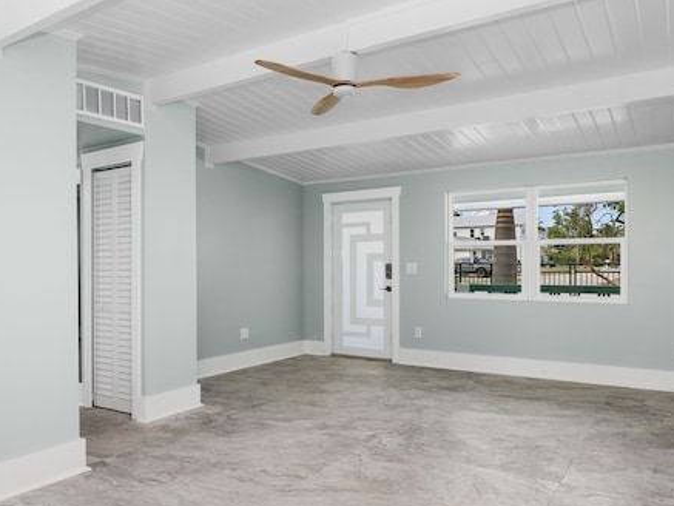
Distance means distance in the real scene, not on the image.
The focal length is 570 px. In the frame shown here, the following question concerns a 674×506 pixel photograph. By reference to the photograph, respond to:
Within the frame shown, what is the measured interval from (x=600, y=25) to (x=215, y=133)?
143 inches

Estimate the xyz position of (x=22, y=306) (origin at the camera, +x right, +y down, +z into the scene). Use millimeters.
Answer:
(-1650, 282, 3051)

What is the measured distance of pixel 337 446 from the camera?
3.65m

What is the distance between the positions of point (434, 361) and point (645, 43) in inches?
161

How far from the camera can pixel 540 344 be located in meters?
5.74

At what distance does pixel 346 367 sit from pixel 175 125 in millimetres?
3270

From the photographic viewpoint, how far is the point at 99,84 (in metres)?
4.04

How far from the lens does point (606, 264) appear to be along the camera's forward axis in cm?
549

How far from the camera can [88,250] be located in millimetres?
4733

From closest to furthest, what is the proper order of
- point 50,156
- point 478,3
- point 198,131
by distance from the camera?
point 478,3
point 50,156
point 198,131

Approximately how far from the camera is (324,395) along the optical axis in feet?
16.6

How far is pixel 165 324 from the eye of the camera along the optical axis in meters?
4.43

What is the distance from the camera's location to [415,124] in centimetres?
471

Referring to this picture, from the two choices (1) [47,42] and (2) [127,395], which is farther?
(2) [127,395]

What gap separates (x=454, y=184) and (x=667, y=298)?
242 centimetres

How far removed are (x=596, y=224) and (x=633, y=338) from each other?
1.16 meters

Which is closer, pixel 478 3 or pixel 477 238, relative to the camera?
pixel 478 3

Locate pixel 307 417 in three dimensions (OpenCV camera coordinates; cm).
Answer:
(-22, 127, 437)

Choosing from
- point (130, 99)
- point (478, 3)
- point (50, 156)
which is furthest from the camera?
point (130, 99)

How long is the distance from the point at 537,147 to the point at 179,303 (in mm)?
3540

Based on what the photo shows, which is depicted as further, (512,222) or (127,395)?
(512,222)

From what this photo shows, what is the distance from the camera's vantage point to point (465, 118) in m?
4.43

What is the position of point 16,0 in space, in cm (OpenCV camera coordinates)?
(-150, -118, 275)
